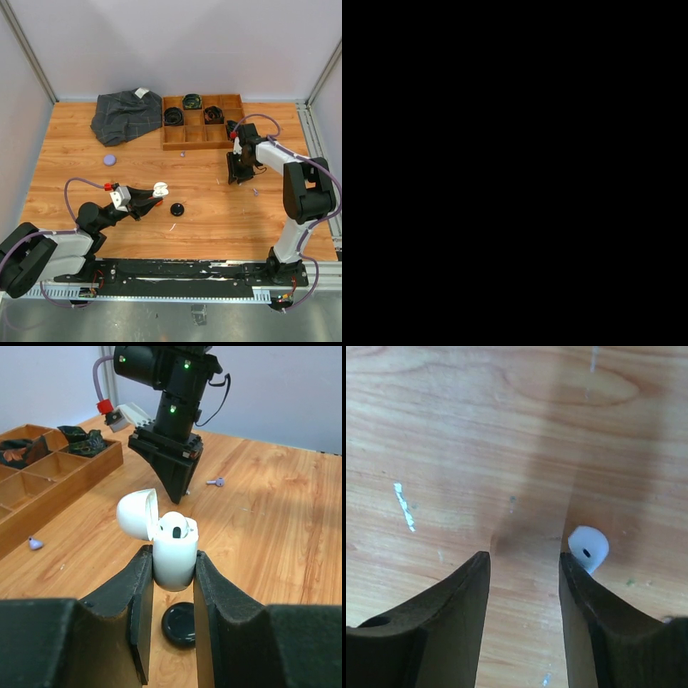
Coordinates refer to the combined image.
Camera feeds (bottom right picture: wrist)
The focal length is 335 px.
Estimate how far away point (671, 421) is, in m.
0.109
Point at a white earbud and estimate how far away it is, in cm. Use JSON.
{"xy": [588, 546], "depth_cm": 14.0}
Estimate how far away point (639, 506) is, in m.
0.130
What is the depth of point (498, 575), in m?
0.165
